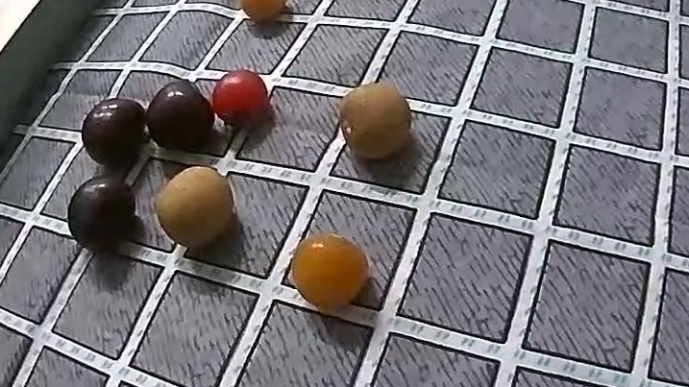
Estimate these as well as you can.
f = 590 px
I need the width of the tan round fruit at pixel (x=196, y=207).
My estimate is 2.7 cm.
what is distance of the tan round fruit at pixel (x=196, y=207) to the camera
Roughly 18.3 cm from the viewpoint.
